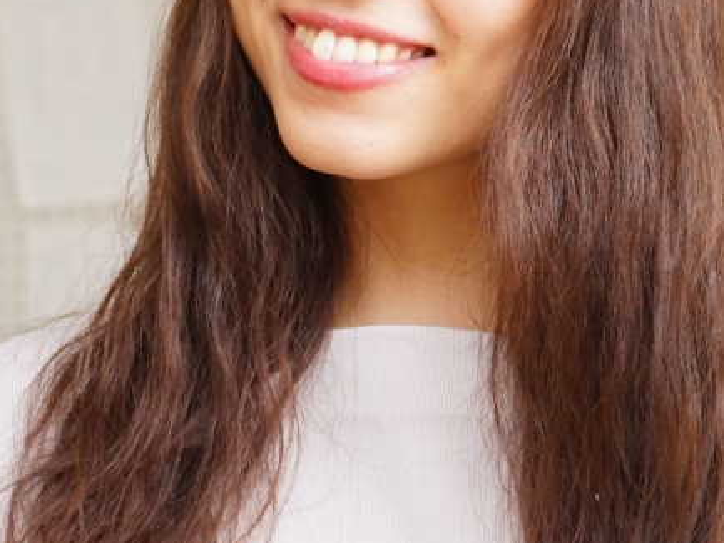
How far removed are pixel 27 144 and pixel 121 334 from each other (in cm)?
170

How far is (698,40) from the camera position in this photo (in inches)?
39.8

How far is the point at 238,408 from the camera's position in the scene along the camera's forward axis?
3.36ft

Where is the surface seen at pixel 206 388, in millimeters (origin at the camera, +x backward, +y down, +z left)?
(-1050, 65, 86)

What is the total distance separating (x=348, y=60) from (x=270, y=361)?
210mm

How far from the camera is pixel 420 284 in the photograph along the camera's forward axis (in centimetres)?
107

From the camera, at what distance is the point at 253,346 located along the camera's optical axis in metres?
1.05

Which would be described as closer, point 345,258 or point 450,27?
point 450,27

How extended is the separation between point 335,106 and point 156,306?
22 centimetres

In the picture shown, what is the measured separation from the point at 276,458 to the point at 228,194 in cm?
15

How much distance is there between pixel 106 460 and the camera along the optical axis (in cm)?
102

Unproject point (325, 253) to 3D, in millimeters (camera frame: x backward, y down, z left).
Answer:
(-1089, -11, 21)

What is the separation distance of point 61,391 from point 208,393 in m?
0.09

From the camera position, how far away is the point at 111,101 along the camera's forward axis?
273 cm

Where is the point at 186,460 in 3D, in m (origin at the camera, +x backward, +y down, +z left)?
(-1.03, 0.10, 0.09)

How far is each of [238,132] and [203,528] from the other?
0.23 metres

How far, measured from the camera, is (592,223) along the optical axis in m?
0.99

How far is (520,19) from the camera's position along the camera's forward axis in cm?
93

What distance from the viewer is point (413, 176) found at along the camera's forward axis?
1051mm
